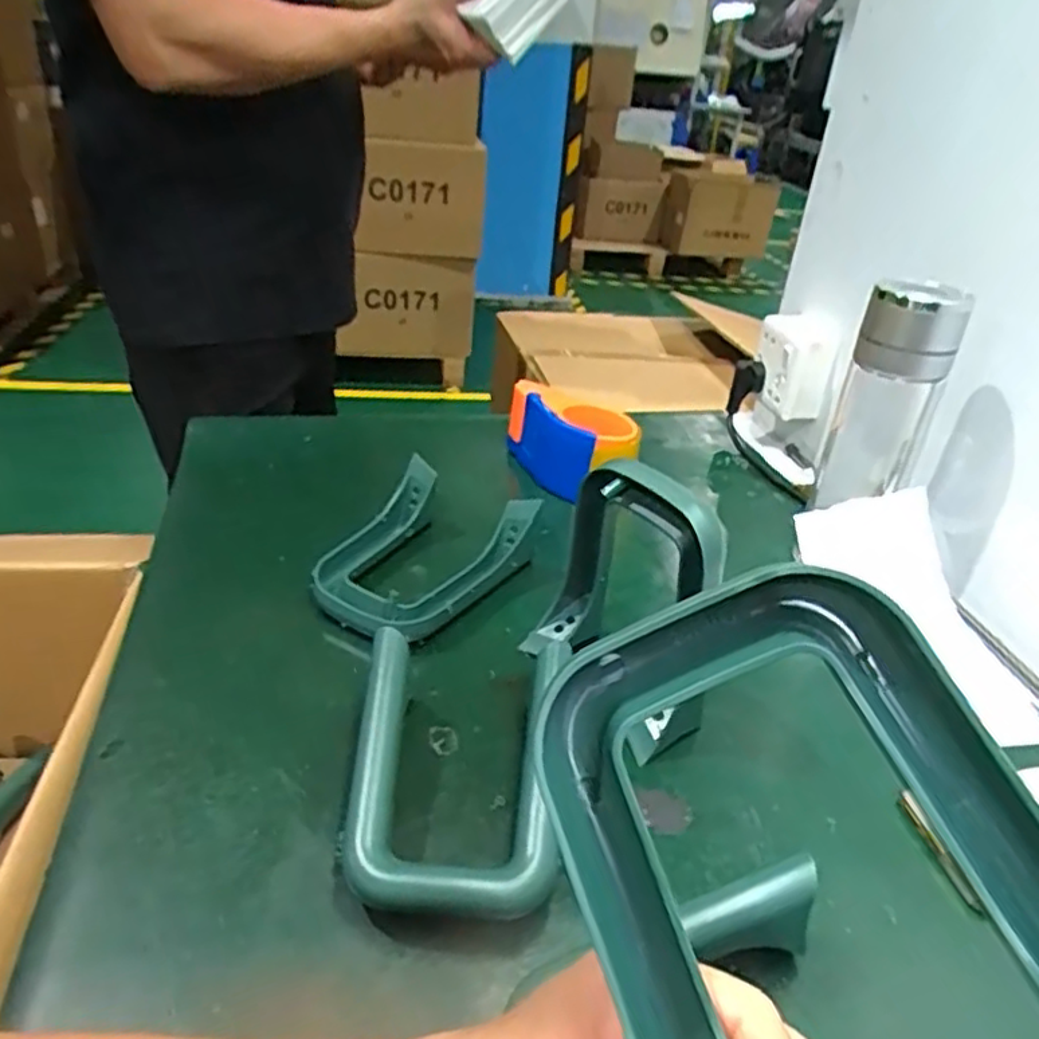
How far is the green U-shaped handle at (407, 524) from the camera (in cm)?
60.5
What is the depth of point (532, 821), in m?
0.394
